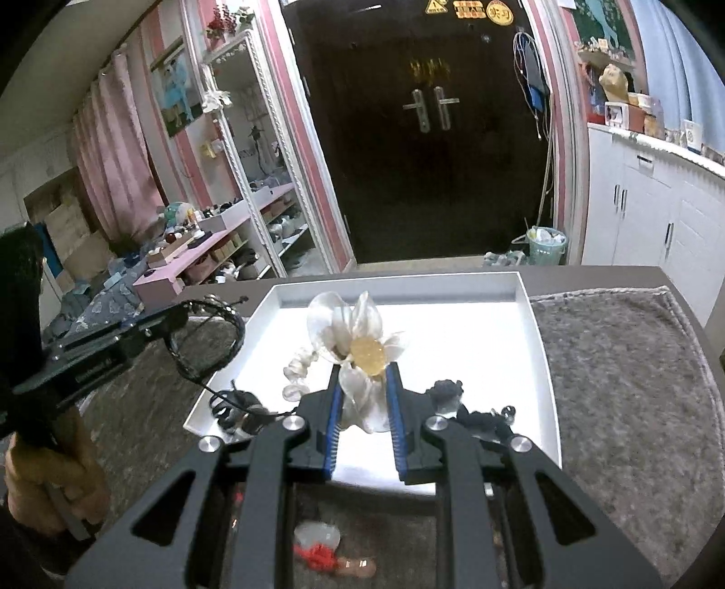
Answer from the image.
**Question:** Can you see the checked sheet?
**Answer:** no

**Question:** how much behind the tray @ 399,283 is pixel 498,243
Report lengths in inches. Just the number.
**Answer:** 53.9

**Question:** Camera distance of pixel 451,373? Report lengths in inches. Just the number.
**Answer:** 9.9

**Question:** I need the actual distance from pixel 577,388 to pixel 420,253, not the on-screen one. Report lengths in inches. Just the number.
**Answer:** 70.6

